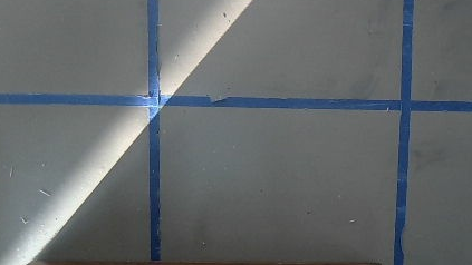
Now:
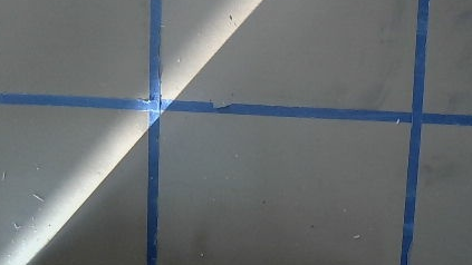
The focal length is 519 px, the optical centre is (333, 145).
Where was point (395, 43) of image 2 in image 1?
[382, 35]
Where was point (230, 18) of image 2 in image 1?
[224, 15]
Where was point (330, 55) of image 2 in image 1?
[321, 47]
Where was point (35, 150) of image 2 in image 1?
[40, 147]
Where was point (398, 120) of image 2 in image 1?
[388, 108]
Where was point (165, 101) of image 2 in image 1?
[164, 97]
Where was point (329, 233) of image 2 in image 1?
[325, 218]
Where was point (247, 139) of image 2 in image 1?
[243, 131]
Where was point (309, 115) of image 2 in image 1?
[302, 105]
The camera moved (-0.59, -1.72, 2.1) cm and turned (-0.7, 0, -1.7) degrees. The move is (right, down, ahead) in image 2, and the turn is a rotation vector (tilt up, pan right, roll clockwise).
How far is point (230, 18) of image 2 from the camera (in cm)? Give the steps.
Match in image 1: (224, 15)
Lens distortion: small
Without the rotation = (224, 15) rotated by (0.7, 0, 1.7) degrees = (228, 5)
Parallax in y = 5 - 18 = -13 px
Pixels from centre = 5 - 145 = -140 px
Depth = (focal length · move down - pixels from centre · move ahead) / parallax = (519 · (-1.72) - (-140) · 2.1) / (-13) = (-892.68 - (-294)) / (-13) = -598.68 / (-13) = 46.1 cm
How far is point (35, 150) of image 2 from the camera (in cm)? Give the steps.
Match in image 1: (40, 147)
Lens distortion: small
Without the rotation = (40, 147) rotated by (0.7, 0, 1.7) degrees = (40, 132)
Parallax in y = 132 - 150 = -18 px
Pixels from centre = 132 - 145 = -13 px
Depth = (focal length · move down - pixels from centre · move ahead) / parallax = (519 · (-1.72) - (-13) · 2.1) / (-18) = (-892.68 - (-27.3)) / (-18) = -865.38 / (-18) = 48.1 cm
